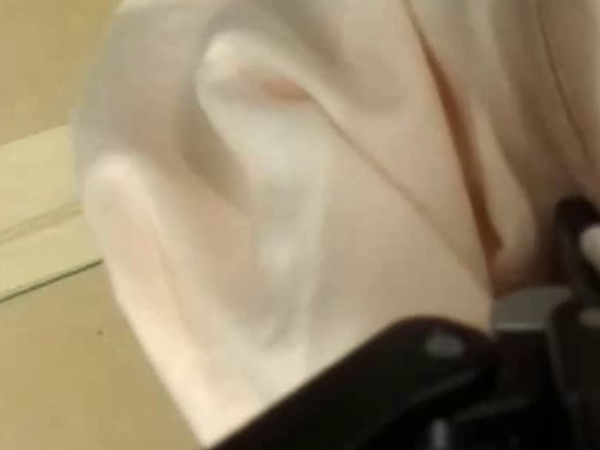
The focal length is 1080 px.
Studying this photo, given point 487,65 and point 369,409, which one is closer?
point 369,409

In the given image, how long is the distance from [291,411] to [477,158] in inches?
2.30

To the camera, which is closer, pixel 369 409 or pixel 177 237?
pixel 369 409

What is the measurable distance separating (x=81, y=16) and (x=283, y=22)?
331 millimetres

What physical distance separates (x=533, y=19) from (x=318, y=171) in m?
0.038

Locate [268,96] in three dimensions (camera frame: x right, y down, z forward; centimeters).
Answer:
(-0.5, -1.9, 16.1)

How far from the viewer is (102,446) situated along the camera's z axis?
57.4cm

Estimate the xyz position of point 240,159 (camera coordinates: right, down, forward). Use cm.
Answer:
(-0.9, -1.0, 16.2)

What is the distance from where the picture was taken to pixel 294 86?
6.34 inches

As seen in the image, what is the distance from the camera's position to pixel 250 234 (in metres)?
0.165

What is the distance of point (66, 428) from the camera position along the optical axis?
0.567 meters

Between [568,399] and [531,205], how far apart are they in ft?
0.174

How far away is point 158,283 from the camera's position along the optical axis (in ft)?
0.566

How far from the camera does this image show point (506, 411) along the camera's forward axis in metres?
0.120

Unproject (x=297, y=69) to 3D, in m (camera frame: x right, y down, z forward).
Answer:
(0.000, -0.023, 0.159)

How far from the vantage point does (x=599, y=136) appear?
0.143 meters

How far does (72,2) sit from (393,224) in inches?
13.86

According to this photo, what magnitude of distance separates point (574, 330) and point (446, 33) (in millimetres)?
52

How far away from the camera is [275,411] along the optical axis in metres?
0.112

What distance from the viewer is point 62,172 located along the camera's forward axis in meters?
0.506
